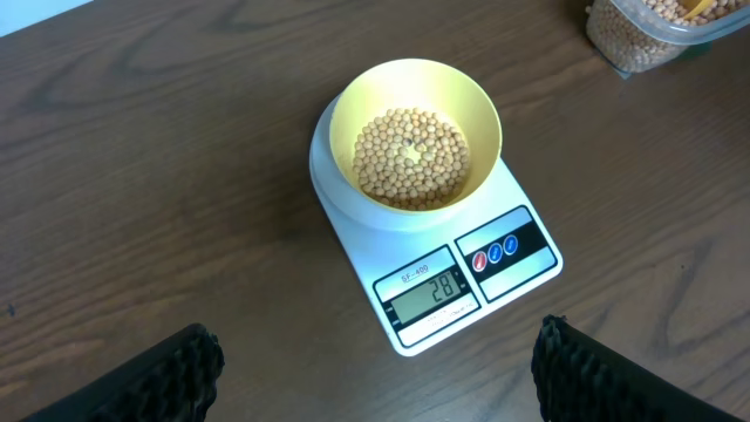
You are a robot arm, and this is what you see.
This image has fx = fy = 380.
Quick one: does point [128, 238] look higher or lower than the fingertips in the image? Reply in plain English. Point [128, 238] is higher in the image.
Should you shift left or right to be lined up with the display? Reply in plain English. Right, as far as I can tell.
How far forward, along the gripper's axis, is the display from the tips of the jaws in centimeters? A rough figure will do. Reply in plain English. Close to 16 centimeters.
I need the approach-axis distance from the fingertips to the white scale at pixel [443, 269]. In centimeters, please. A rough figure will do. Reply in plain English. 18 centimeters more.
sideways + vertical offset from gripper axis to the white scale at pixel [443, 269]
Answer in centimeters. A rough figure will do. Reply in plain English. To center the white scale at pixel [443, 269] on the tool axis, the gripper moves 5 centimeters right and 10 centimeters down.
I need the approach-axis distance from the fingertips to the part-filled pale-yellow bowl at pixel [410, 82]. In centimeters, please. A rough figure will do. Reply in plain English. 24 centimeters in the pointing direction.
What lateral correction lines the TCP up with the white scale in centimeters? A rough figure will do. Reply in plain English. 5 centimeters right.
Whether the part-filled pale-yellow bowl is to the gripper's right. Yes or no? Yes
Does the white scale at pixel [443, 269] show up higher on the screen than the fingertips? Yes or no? Yes.
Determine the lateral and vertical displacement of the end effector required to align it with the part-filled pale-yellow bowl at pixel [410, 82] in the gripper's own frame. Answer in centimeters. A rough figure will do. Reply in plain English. The gripper should go 3 centimeters right and 3 centimeters up.
